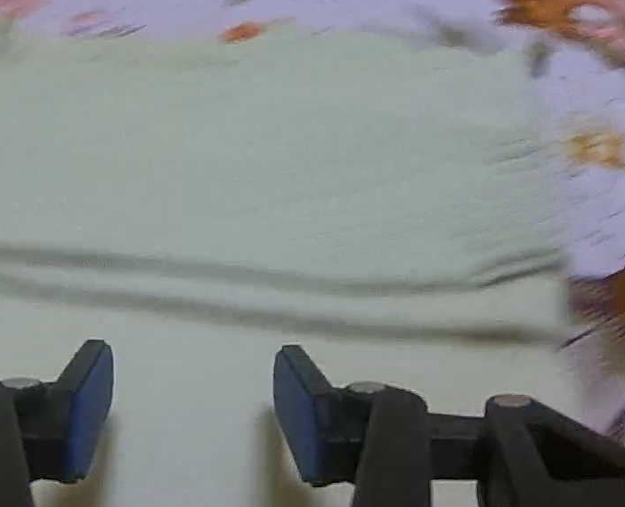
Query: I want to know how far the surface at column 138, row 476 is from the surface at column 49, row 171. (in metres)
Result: Around 0.138 m.
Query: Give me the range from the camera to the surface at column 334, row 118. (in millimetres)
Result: Maybe 277 mm.
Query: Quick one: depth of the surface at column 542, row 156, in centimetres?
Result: 26.8 cm, roughly.
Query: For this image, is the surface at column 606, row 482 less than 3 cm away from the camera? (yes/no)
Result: no
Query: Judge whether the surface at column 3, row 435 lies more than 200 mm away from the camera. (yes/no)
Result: no
